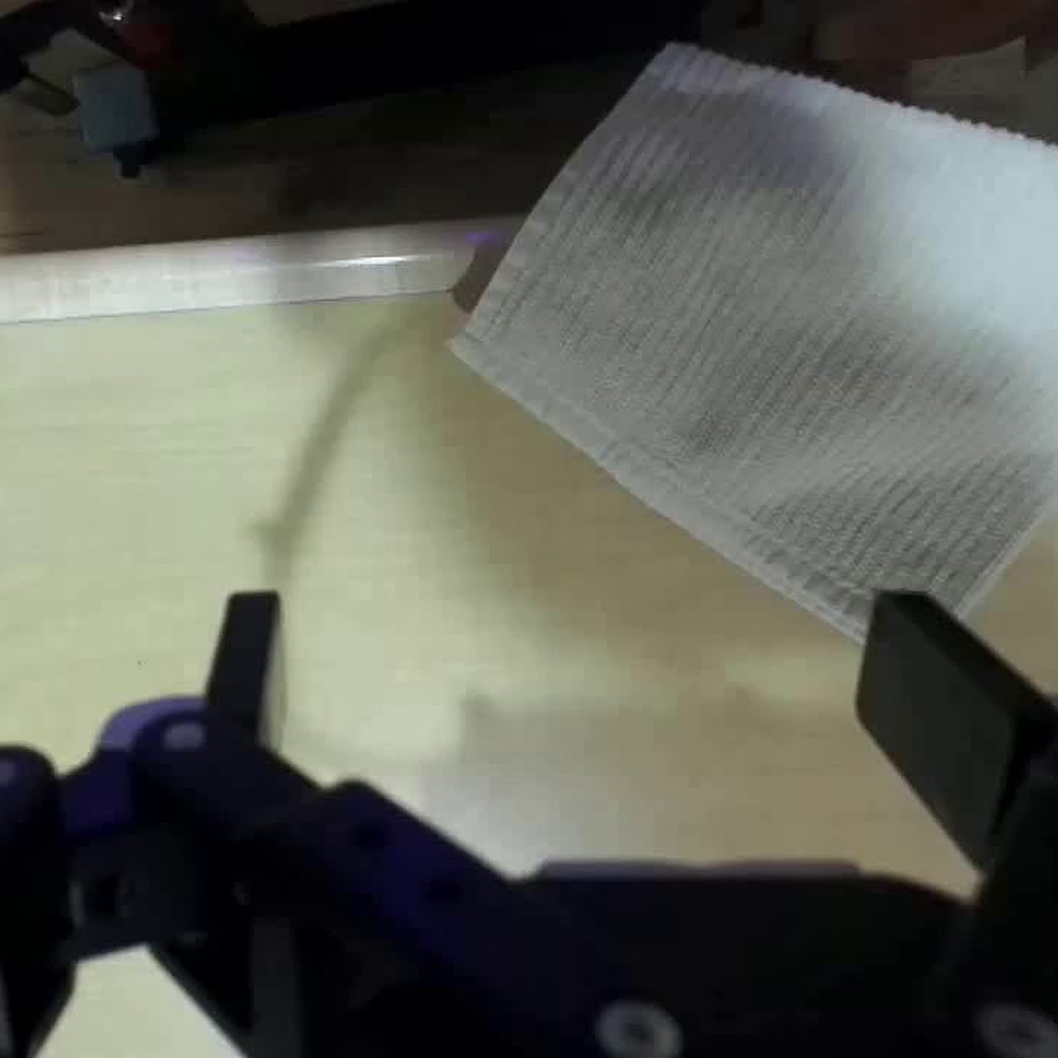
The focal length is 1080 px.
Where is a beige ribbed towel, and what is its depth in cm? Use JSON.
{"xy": [845, 306], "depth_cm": 38.2}
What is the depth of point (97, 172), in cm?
115.1
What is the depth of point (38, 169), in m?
1.16
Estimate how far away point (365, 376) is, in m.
0.42
